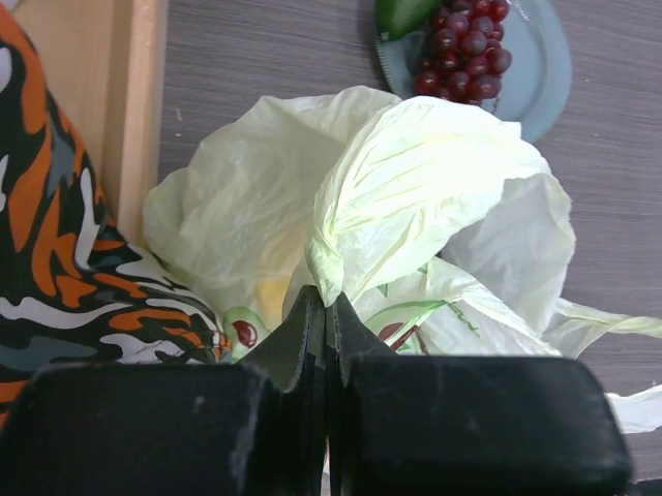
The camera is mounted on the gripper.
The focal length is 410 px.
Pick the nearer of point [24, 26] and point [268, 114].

point [268, 114]

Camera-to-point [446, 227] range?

0.163 metres

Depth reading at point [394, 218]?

0.151 metres

